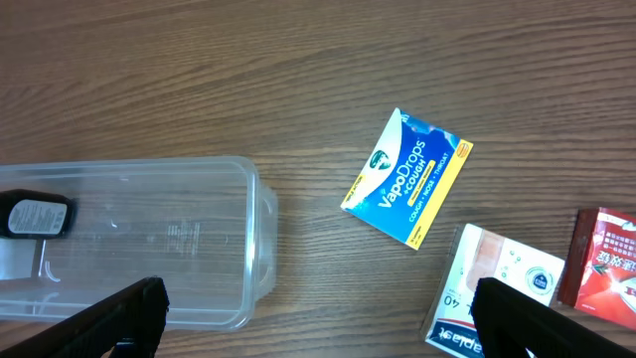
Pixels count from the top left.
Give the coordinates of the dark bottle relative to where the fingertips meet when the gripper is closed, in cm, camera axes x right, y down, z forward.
(-30.2, 0.4, 25.2)
